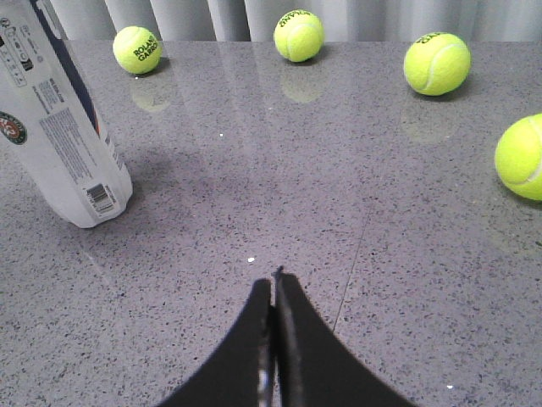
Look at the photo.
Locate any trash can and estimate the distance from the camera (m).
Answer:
I don't see the trash can anywhere in the frame.
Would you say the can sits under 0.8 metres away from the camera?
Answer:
yes
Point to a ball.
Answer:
(521, 156)
